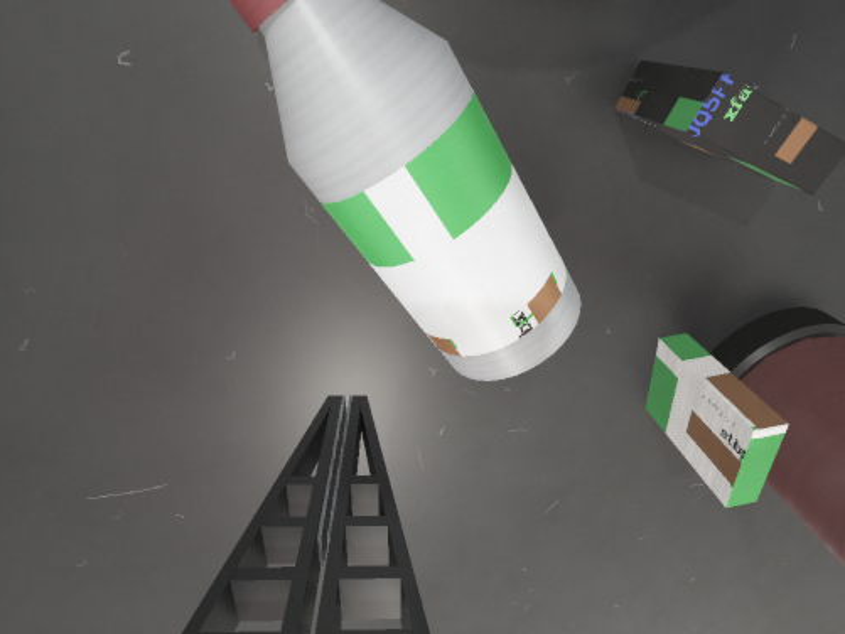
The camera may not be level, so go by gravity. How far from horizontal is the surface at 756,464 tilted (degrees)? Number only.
0

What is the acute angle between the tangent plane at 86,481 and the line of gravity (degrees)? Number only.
90

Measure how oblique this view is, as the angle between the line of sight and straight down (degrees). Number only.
33

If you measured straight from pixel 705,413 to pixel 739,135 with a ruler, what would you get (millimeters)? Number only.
131

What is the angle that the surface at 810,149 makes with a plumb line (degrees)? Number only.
90

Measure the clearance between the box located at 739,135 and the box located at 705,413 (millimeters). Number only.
89

